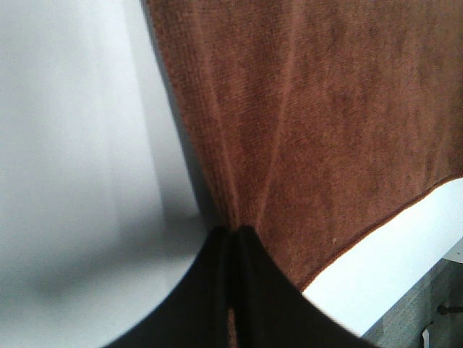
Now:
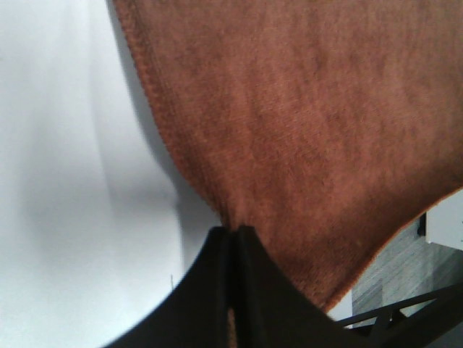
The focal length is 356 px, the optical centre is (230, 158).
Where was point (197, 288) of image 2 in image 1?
on the gripper
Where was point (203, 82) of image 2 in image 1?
hidden
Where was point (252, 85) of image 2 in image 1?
hidden
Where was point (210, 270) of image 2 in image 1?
on the gripper
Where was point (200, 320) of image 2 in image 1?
on the gripper
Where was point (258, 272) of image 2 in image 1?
on the gripper
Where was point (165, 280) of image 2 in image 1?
out of view
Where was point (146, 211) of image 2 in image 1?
out of view
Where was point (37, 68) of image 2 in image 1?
out of view
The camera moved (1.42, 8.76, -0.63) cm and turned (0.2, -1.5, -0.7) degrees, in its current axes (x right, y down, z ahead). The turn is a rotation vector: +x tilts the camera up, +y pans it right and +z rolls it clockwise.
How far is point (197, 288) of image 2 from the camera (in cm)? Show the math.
Match in image 1: it moves with the camera, so can't triangulate
Depth: about 8.0 cm
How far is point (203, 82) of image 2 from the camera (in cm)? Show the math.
Match in image 1: hidden, so can't triangulate
Depth: about 14.4 cm
